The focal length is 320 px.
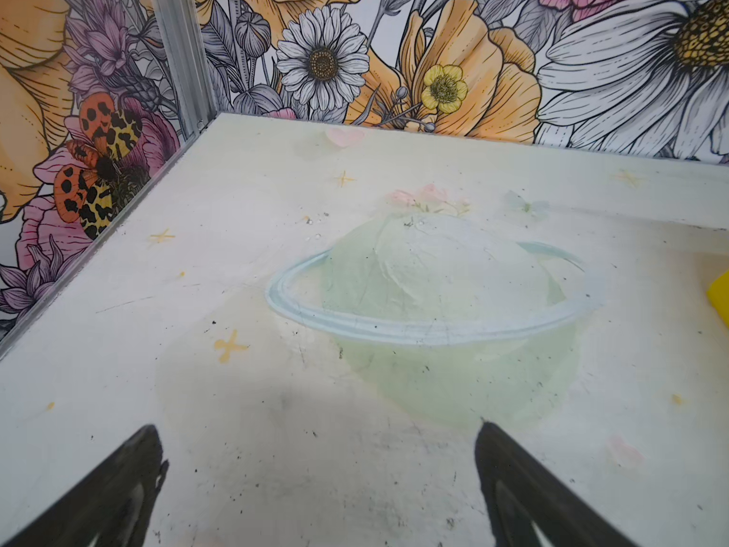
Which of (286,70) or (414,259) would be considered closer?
(414,259)

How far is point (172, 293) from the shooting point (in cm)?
23.9

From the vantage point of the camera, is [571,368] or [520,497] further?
[571,368]

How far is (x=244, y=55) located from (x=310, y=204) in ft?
0.89

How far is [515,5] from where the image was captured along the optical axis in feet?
1.24

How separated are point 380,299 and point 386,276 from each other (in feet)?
0.08

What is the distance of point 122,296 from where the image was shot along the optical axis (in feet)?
0.76

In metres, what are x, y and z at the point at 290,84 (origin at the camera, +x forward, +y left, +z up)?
(0.452, 0.109, 0.260)

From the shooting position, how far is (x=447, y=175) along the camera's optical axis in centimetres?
38.3

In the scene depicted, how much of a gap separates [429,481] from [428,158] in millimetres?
326

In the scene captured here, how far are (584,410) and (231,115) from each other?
491 millimetres

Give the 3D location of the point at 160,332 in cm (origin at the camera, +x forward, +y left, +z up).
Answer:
(21.7, 15.0, -4.0)

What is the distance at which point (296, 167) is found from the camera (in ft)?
1.20

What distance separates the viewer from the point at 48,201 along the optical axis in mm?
261

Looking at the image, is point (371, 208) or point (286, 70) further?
point (286, 70)

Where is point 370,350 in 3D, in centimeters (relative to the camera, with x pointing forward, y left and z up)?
(23.1, -0.3, -5.0)

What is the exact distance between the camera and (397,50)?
41.6 cm

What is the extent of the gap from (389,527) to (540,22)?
1.586 feet

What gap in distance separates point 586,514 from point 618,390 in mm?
207

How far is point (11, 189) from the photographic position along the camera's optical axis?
228mm

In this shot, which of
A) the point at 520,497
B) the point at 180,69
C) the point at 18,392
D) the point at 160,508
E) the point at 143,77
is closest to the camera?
the point at 520,497

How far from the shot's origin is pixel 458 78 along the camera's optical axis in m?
0.43

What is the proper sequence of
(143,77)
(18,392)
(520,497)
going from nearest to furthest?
1. (520,497)
2. (18,392)
3. (143,77)
